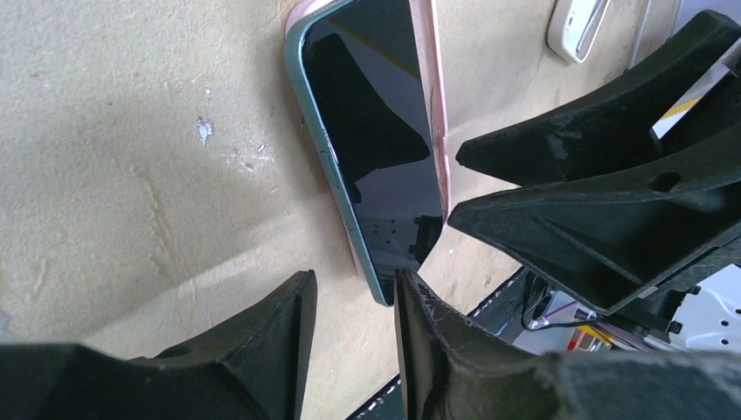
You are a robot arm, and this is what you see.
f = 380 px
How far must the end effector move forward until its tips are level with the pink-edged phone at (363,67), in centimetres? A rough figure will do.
6 centimetres
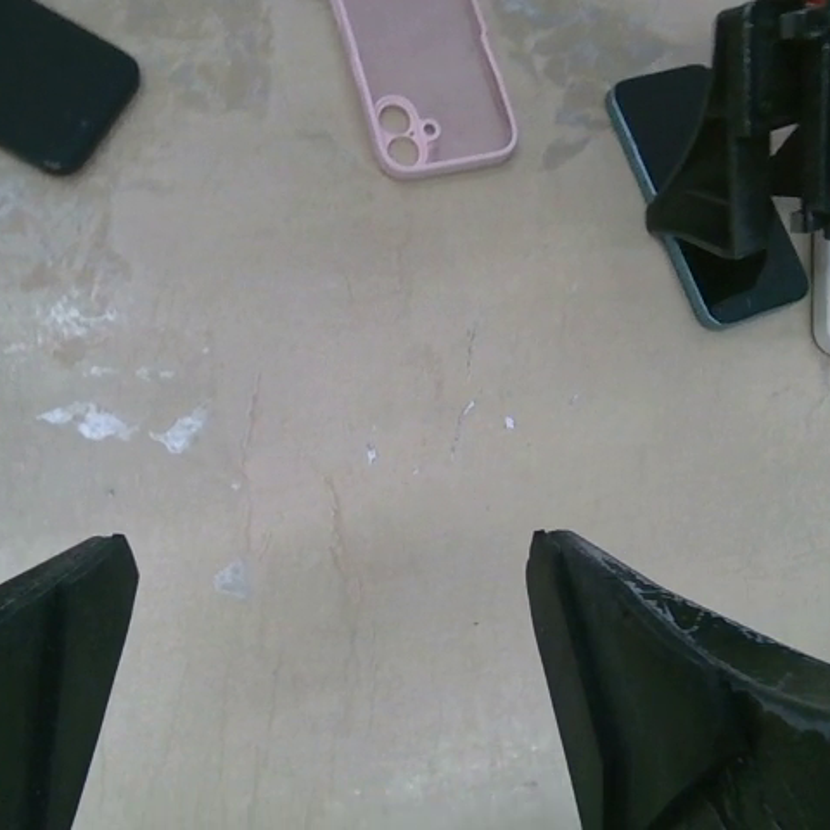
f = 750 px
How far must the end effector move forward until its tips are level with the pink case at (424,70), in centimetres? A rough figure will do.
32 centimetres
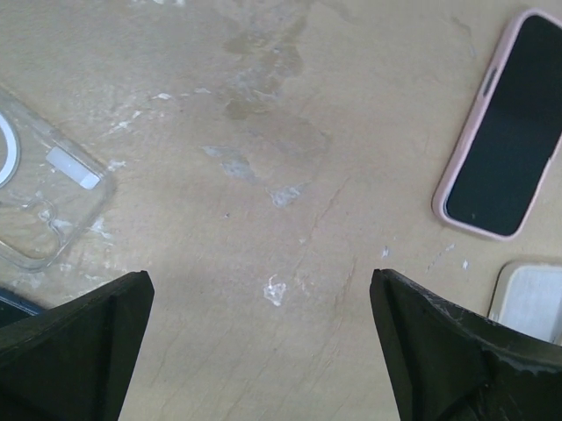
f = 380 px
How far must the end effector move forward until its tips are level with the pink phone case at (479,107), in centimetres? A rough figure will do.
14 centimetres
